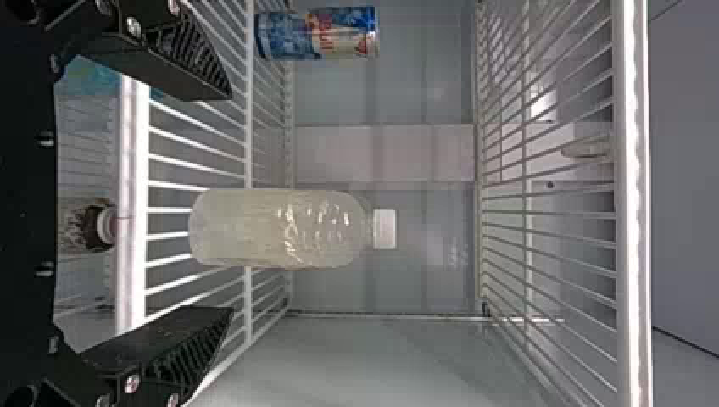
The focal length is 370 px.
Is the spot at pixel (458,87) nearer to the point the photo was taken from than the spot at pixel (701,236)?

no

